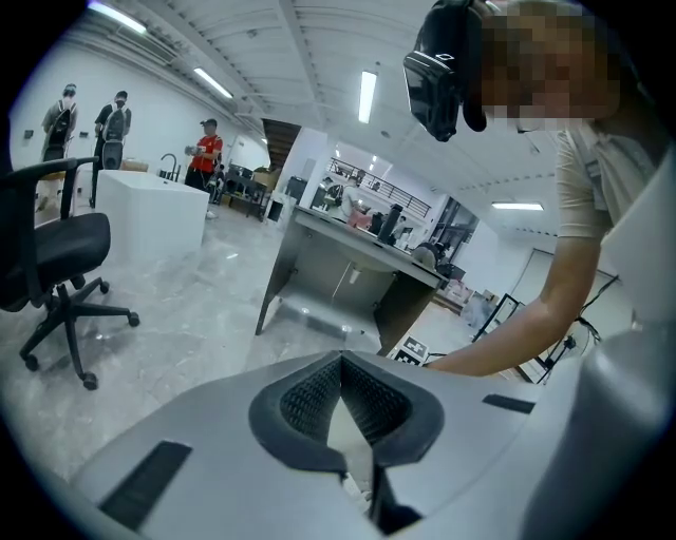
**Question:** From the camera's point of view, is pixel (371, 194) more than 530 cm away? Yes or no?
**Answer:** Yes

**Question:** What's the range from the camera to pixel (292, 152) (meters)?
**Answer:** 3.429 m

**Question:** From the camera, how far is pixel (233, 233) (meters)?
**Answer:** 2.140 m

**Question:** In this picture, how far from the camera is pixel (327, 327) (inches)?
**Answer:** 47.6 in

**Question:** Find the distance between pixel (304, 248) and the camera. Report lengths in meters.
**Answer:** 1.126 m

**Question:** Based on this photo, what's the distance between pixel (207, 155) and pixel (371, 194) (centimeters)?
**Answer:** 656.9 cm

